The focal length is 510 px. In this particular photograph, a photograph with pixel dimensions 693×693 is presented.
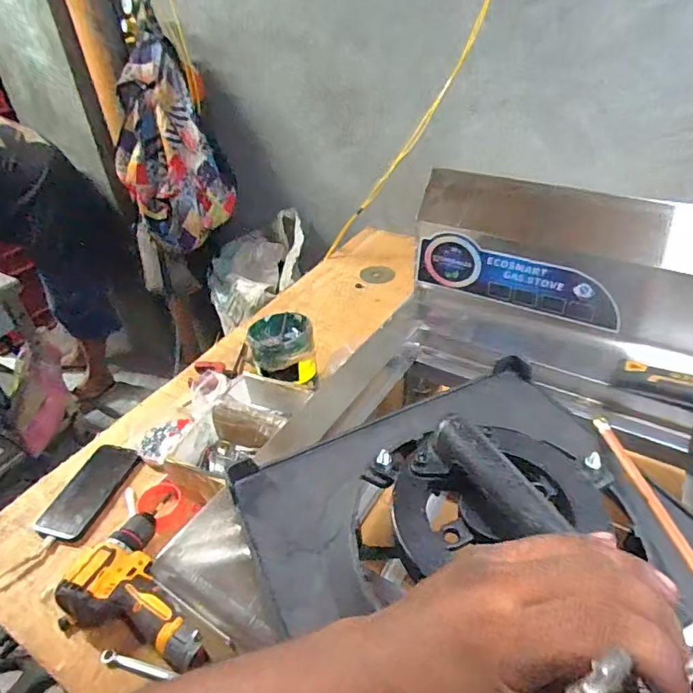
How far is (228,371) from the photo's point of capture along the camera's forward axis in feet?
3.276

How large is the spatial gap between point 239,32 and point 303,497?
1386 millimetres

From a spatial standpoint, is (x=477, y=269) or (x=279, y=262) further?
(x=279, y=262)

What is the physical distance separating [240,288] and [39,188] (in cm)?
79.6

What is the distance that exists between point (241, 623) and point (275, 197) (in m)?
1.355

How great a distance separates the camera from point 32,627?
0.643 metres

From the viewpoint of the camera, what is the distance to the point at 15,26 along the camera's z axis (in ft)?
5.206

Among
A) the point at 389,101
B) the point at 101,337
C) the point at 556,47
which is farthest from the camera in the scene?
the point at 101,337

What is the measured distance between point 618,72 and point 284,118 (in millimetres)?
840

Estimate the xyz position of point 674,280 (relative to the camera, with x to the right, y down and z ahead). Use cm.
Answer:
(33.7, -6.8, 52.0)

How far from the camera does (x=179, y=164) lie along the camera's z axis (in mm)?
1365

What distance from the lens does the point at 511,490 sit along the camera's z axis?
296 mm

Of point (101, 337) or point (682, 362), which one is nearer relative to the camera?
point (682, 362)

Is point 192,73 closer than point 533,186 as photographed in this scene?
No

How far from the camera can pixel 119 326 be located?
6.792 ft

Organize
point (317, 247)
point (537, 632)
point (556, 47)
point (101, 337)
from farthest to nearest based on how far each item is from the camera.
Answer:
point (101, 337) > point (317, 247) > point (556, 47) > point (537, 632)

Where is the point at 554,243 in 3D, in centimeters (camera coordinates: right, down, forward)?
(22.0, -10.9, 53.4)

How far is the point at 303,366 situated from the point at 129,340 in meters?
1.474

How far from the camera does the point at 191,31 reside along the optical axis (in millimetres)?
1342

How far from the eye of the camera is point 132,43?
1374 millimetres

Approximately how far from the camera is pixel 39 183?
5.330 feet

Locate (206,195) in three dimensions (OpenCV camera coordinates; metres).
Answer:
(-0.388, -0.418, 1.397)

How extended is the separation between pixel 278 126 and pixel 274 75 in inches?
5.16
